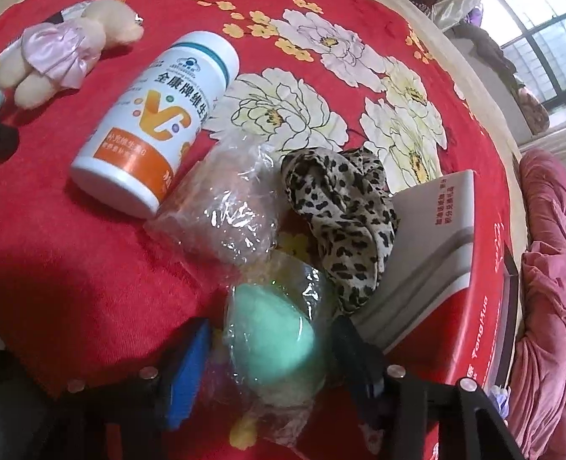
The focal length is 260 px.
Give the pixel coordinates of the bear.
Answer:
(65, 52)

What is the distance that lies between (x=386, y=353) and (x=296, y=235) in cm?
7.2

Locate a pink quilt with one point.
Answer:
(559, 296)

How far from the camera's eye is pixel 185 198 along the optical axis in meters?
0.10

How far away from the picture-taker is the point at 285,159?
0.12 meters

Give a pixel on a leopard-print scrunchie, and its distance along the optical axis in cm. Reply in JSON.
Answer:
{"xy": [343, 216], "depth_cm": 11.8}

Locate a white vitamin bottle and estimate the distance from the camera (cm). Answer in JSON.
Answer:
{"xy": [158, 124], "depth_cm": 9.4}

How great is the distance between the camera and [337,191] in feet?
0.39

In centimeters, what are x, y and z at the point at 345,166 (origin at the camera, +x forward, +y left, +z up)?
(11.7, -3.0, 3.0)

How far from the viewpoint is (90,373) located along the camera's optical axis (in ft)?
0.26

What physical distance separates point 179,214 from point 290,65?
18.0cm

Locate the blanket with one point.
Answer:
(44, 254)

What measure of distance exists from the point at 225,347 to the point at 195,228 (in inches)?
2.01

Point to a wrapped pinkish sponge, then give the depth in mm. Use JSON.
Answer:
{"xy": [221, 212], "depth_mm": 103}

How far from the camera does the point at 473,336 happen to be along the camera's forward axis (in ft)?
0.28

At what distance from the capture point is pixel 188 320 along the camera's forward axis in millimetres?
102

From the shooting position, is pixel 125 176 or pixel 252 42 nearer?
pixel 125 176

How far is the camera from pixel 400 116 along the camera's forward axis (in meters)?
0.26

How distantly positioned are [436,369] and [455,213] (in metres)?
0.08

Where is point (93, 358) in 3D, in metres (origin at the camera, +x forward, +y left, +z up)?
(0.082, 0.084, -0.055)

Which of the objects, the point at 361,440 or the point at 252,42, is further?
the point at 252,42

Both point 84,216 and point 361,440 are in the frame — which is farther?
point 84,216

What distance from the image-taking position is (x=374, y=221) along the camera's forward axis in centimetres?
10.9
